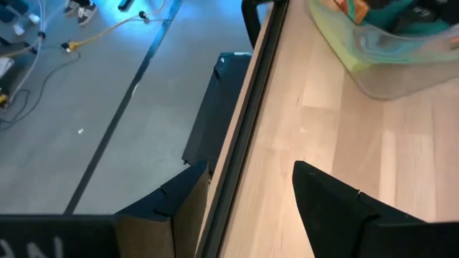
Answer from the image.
[request] Side of the black frame rail with respect to the end effector: left or right?
[reply] The lateral correction needed for the black frame rail is to the left.
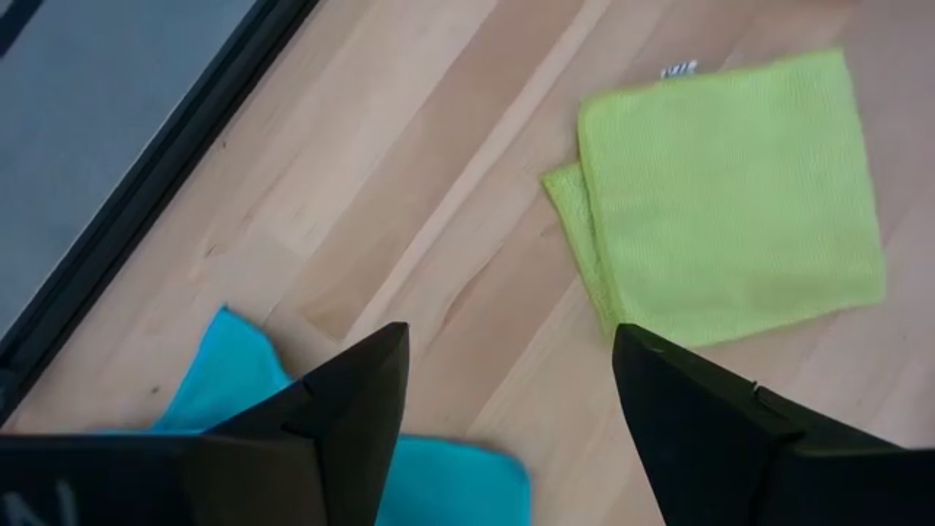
[request] Side of the cloth at [456, 484] with respect to the end effector: left or right?
[reply] The lateral correction needed for the cloth at [456, 484] is to the left.
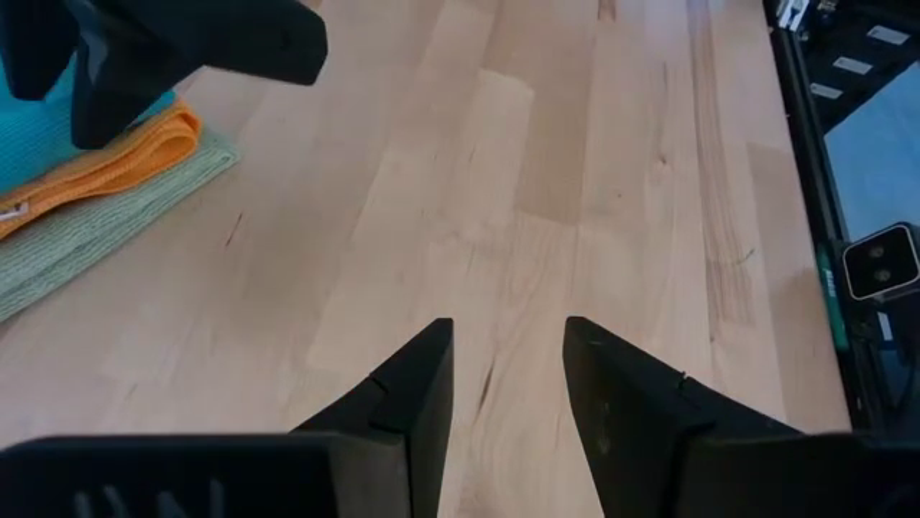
[request] Side of the orange towel at [158, 144] with respect to the end effector: left or right?
[reply] The lateral correction needed for the orange towel at [158, 144] is to the left.
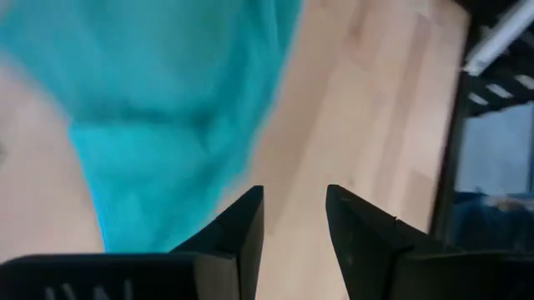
[request] Side of the teal towel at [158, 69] with respect to the end effector: left or right?
[reply] The lateral correction needed for the teal towel is to the left.
